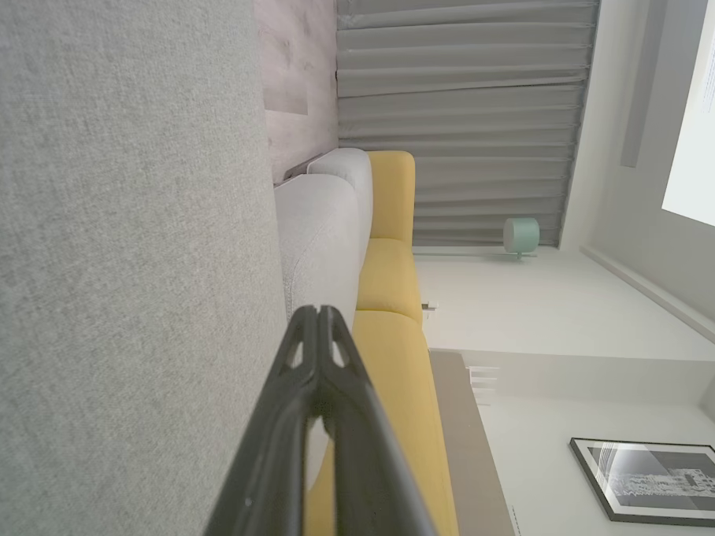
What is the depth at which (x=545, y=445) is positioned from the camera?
1.798 m

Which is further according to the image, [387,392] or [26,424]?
[387,392]

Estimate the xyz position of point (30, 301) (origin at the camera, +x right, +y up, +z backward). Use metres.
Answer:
(-0.100, -0.010, -0.106)

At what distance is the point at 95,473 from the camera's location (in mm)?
130

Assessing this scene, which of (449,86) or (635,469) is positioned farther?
(449,86)

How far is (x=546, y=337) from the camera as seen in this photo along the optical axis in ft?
7.291

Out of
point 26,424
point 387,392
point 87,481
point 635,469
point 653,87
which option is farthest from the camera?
point 653,87

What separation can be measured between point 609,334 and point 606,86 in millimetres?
2140

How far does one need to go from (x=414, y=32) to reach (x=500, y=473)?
10.556 ft

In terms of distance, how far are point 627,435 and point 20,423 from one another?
7.685ft

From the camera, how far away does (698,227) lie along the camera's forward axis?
2.515 m

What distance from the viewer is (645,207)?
3.026 m

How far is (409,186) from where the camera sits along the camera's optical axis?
2.839 metres

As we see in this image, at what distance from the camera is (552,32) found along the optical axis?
3.218 m

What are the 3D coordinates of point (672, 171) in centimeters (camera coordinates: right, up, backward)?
(207.0, 63.1, -273.6)

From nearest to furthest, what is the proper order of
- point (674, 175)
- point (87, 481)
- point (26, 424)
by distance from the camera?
point (26, 424) < point (87, 481) < point (674, 175)

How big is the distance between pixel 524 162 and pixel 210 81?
3.762 m

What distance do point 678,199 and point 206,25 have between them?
10.769 feet

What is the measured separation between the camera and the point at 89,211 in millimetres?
129

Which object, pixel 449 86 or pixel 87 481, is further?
pixel 449 86

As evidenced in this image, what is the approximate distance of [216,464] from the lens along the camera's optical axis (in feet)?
0.729

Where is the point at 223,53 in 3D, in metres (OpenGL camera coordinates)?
(-0.087, 0.140, -0.248)

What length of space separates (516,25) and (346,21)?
134.2 cm
